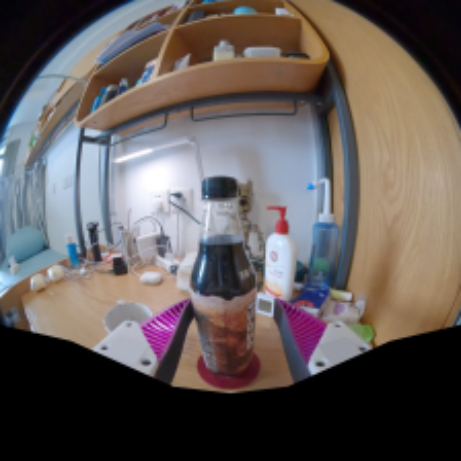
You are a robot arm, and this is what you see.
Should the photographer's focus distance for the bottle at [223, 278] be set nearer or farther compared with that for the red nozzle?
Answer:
nearer
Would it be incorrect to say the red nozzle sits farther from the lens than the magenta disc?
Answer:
no
